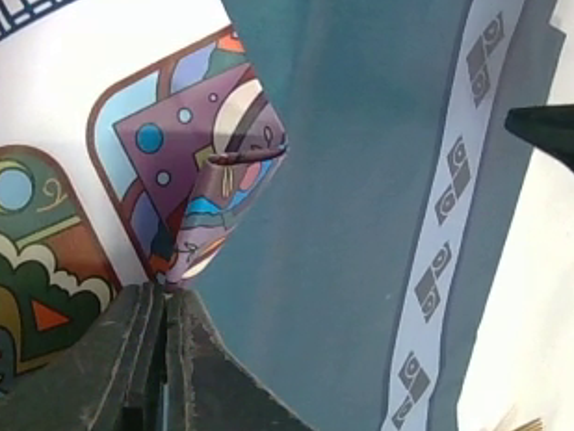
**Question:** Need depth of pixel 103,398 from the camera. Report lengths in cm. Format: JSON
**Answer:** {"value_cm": 8.4}

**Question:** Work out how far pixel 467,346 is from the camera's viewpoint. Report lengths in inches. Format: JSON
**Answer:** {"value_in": 16.1}

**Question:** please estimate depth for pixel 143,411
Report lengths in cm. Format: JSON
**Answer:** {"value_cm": 9.1}

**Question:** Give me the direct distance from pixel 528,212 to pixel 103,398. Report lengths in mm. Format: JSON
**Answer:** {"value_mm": 370}

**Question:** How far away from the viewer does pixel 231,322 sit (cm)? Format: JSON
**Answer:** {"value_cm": 24.1}

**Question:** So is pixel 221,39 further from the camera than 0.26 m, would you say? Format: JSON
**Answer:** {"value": false}

